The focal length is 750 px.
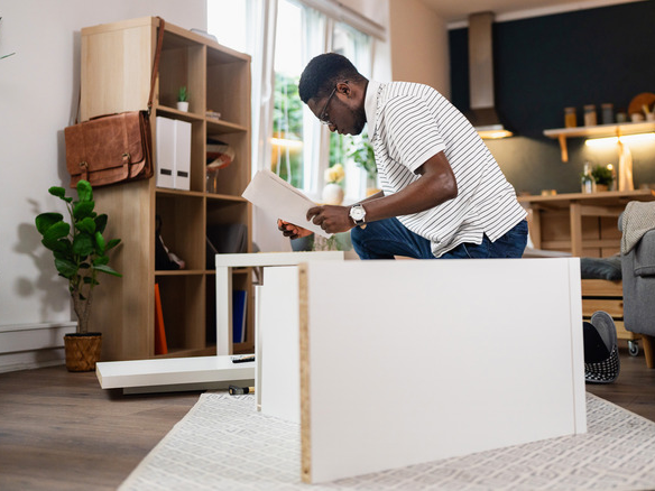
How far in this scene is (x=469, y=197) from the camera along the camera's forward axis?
6.31ft

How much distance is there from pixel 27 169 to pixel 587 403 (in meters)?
2.39

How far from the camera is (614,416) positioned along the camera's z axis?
1.76 m

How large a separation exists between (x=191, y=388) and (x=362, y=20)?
4000 millimetres

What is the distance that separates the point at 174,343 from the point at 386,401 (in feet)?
7.88

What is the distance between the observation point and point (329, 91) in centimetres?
189

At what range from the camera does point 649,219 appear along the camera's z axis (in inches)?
101

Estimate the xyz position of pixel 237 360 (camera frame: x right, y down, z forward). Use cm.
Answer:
(-31, 39, 258)

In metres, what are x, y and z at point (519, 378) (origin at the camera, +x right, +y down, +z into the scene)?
(0.40, 0.27, 1.52)

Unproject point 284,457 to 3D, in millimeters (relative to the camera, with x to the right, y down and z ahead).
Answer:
(-84, 414, 1458)

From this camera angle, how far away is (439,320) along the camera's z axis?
141 centimetres

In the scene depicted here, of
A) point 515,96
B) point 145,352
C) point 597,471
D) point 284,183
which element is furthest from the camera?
point 515,96

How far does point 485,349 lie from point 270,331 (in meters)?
0.60

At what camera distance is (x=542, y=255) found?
3.97m

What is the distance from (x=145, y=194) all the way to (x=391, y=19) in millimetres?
3598

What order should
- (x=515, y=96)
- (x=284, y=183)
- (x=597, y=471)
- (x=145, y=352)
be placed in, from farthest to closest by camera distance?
(x=515, y=96)
(x=145, y=352)
(x=284, y=183)
(x=597, y=471)

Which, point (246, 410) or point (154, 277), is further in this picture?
point (154, 277)

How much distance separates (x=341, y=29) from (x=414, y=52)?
1020 mm

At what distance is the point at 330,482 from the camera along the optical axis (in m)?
1.26

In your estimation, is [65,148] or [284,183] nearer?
[284,183]

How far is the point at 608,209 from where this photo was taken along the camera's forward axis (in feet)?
18.0

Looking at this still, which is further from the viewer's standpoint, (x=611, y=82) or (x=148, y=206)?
(x=611, y=82)

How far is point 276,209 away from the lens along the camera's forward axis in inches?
72.1
